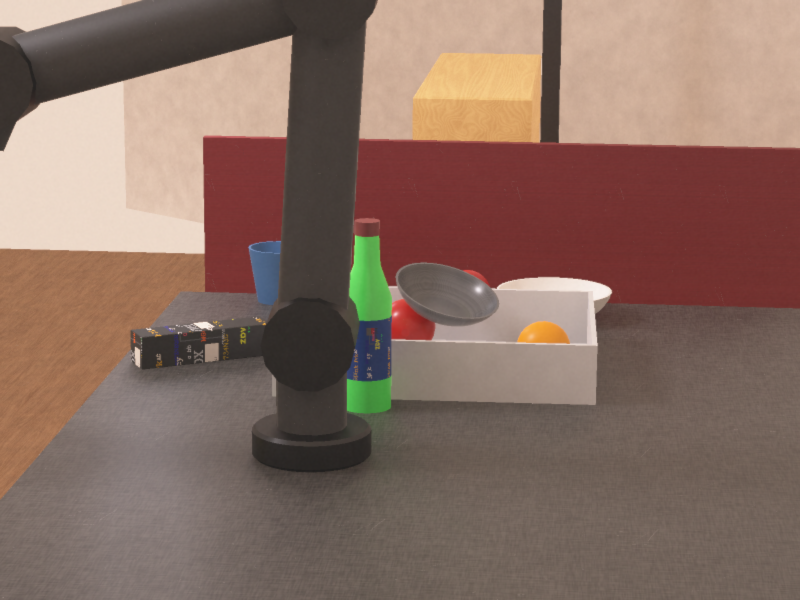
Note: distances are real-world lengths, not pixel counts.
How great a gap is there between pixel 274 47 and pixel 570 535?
572.2cm

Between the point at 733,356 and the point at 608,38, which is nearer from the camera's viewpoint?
the point at 733,356

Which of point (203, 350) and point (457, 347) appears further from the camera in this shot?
point (203, 350)

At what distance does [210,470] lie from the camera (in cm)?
226.0

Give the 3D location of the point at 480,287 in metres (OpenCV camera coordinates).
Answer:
(0.108, -0.017, 2.750)

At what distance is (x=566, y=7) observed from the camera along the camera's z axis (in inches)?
263.37

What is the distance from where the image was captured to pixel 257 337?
2.73 meters

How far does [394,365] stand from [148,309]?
4.19m

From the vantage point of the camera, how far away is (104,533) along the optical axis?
81.05 inches

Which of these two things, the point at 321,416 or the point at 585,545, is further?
the point at 321,416

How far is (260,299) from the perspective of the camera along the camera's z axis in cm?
303.8

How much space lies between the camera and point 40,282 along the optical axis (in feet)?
23.01

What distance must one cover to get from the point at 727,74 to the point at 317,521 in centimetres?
445.4

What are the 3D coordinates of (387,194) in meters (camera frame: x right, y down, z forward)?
(-0.020, -0.170, 3.317)

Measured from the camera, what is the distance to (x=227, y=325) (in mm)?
2723

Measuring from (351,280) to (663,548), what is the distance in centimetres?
60.1

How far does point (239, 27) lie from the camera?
2177 mm
